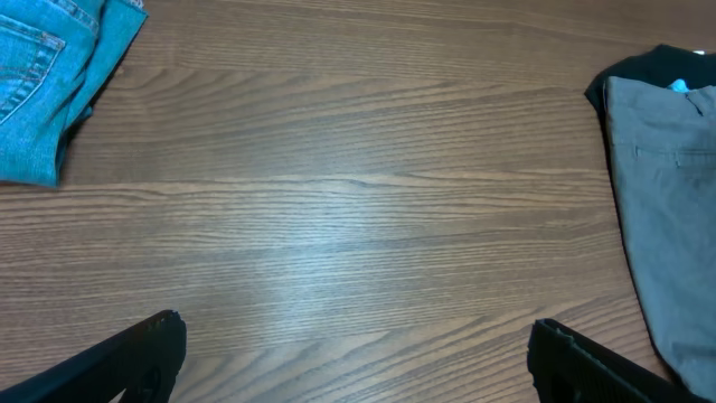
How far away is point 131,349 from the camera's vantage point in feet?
0.242

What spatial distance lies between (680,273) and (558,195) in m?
0.188

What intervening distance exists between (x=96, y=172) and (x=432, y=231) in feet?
1.093

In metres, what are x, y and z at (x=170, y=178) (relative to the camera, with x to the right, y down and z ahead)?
(-0.179, -0.023, 0.345)

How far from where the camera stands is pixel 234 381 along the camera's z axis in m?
0.315

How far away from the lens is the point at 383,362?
0.351 m

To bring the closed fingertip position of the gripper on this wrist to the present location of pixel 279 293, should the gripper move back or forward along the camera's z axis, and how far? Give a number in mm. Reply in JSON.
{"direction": "forward", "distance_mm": 248}

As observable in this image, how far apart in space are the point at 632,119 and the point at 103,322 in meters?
0.661

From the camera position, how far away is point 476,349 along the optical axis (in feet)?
1.239

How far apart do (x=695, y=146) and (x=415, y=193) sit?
442mm

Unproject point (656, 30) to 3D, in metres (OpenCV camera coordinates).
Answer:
(0.491, -0.283, 0.594)

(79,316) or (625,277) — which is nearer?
(79,316)

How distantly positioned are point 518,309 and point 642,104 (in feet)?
1.171

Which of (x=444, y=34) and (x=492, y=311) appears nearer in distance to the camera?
(x=492, y=311)

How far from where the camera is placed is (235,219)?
0.350 metres

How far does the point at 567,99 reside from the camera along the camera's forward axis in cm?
50.4

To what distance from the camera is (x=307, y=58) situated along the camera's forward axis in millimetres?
415

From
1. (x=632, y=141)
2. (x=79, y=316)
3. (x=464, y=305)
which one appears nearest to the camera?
(x=79, y=316)

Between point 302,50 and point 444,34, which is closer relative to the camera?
point 302,50

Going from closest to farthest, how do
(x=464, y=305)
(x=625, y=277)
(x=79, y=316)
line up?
(x=79, y=316) < (x=464, y=305) < (x=625, y=277)

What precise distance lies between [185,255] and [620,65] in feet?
2.108

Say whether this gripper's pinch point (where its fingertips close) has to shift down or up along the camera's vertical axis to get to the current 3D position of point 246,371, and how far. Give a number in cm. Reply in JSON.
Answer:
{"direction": "down", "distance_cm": 11.6}

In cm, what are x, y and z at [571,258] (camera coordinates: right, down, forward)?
(25.7, 6.7, 43.7)

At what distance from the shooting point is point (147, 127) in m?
0.351

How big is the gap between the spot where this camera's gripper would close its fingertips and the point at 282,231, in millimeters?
274

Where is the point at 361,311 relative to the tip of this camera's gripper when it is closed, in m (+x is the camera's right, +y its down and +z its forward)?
(0.004, 0.074, 0.263)

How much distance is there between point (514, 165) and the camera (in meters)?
0.451
